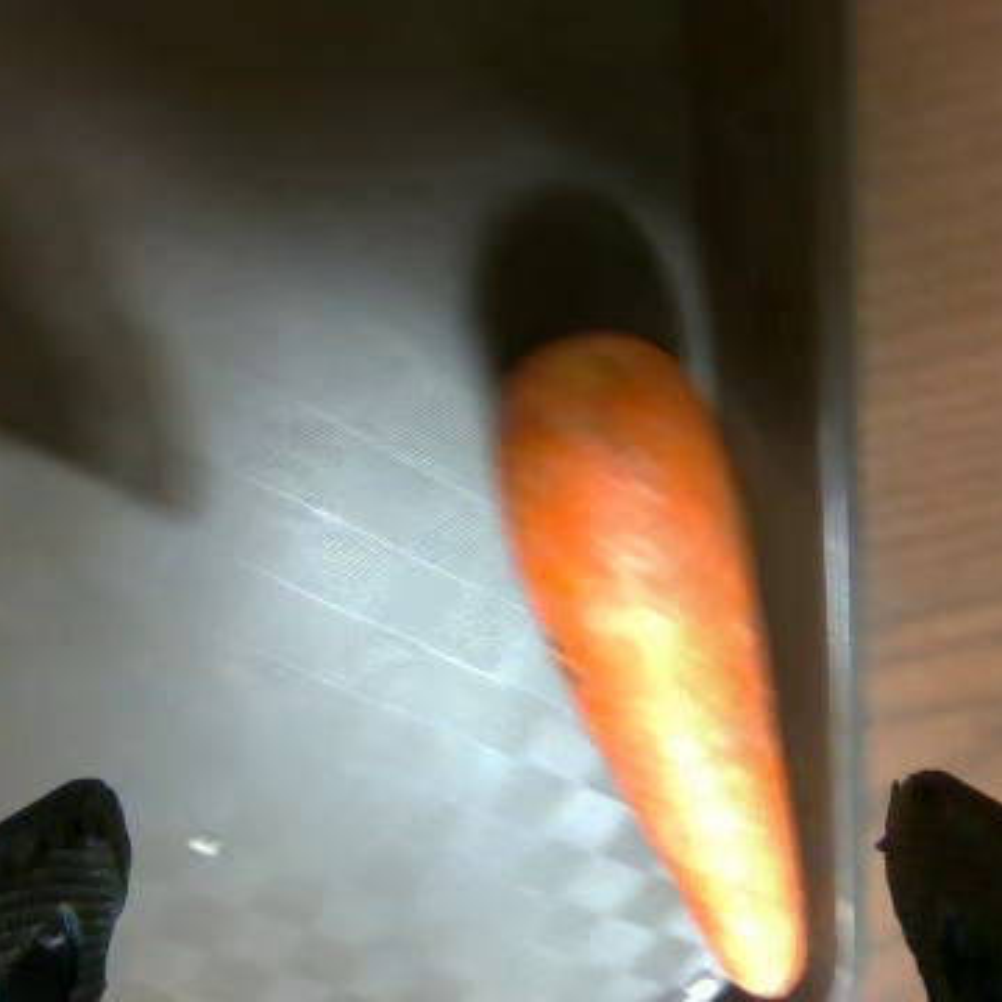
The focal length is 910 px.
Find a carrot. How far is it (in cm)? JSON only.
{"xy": [616, 471], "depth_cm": 10.0}
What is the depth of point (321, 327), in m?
0.12
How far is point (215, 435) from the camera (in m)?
0.12
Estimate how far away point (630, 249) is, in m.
0.12
